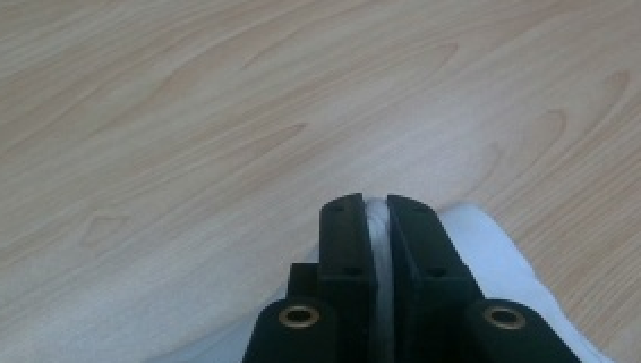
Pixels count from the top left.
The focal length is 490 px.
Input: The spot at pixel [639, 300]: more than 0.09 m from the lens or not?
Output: yes
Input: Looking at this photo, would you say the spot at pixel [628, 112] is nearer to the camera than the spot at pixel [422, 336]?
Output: no
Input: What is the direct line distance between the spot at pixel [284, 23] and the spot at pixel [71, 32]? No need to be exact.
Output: 0.11 m or so.
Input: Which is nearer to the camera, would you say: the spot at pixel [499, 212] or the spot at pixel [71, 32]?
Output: The spot at pixel [499, 212], it seems.
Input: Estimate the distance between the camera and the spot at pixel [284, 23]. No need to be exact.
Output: The camera is 0.27 m from the spot at pixel [284, 23].
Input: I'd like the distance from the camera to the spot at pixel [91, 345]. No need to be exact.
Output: The depth is 0.19 m.
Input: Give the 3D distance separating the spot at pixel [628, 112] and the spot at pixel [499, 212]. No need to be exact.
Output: They're about 0.10 m apart.
